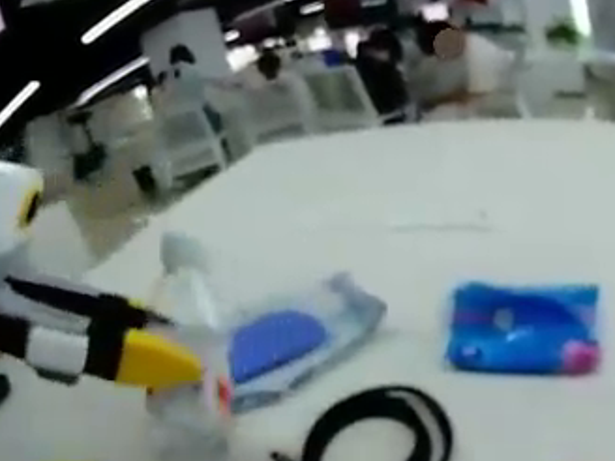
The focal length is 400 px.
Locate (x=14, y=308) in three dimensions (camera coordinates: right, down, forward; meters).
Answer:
(-0.147, 0.032, 0.157)

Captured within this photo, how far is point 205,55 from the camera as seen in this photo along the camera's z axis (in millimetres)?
5439

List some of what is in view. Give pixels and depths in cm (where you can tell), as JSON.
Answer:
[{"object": "cable", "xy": [381, 452]}, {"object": "bottle", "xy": [188, 403], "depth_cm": 21.0}, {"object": "pouch", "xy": [524, 328], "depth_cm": 28.1}]

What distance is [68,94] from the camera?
16.786 ft

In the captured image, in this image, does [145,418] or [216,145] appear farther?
[216,145]

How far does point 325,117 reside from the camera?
2.628 metres

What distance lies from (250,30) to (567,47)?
2786 mm

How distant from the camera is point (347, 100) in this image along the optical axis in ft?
7.601

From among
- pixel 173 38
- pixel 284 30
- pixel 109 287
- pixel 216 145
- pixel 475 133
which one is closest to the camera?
pixel 109 287

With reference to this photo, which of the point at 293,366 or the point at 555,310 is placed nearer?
the point at 555,310

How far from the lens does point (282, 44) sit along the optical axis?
333.3 cm

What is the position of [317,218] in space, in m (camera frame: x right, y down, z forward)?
(0.016, -0.019, 0.618)

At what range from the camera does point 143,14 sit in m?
5.072

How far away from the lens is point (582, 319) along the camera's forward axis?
0.259 metres

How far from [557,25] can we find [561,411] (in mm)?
3677

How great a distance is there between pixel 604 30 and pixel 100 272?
230.80 inches

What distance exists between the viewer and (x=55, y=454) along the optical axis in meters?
0.297

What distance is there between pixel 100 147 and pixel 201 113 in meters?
3.518
